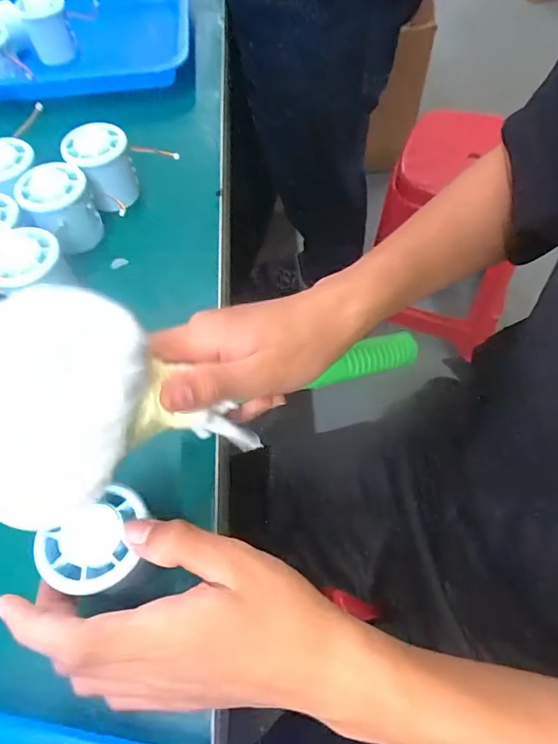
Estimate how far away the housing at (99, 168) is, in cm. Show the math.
Edges: (77, 127), (134, 204)
Actual size ~ 8.8 cm
Size in the image = sqrt((134 - 77)**2 + (204 - 127)**2) = 96 px
Focal length ~ 470 px
Depth = focal length * actual size / size in the image = 470 * 8.8 / 96 = 43.1 cm
